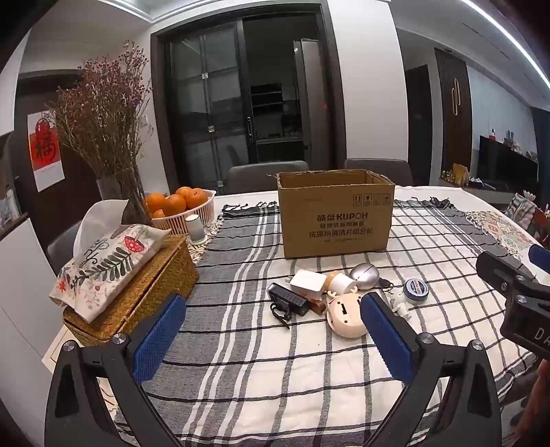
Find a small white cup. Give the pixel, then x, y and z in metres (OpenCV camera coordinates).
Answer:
(196, 227), at (-0.198, -0.017, 0.525)

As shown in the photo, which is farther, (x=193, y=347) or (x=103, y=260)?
(x=193, y=347)

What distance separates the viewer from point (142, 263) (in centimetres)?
28.7

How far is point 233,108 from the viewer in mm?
1513

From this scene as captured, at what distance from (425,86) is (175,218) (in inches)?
139.41

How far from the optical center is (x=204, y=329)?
0.977 ft

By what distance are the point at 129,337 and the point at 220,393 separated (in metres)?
0.205

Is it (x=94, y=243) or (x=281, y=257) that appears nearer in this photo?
(x=94, y=243)

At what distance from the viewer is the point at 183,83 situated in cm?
138.7

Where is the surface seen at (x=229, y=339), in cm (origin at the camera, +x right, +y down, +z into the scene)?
(-6.3, 15.5, 28.0)

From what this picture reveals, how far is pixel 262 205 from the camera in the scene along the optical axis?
737 mm

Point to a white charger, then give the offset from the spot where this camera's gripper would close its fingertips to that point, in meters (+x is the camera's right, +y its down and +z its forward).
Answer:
[308, 282], offset (0.060, 0.046, 0.214)

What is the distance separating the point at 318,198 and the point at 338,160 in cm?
140.0

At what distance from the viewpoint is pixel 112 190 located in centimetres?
38.1

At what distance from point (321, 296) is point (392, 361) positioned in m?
0.279

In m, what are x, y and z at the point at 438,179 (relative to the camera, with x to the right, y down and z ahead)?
(2.369, -0.779, 2.260)

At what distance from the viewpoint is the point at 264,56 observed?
7.027ft

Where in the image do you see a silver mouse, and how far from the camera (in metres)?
(364, 273), 0.334 metres

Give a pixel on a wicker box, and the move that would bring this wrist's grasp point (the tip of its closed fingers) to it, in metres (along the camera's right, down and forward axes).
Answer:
[138,292], offset (-0.188, 0.048, 0.114)

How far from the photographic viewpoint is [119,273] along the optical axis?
23.8cm

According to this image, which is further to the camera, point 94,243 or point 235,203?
point 235,203

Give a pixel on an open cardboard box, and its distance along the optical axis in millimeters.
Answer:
(335, 215), 385 millimeters

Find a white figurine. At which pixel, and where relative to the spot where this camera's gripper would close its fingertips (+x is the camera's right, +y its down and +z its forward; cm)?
(402, 303), offset (20.1, 7.2, 13.9)
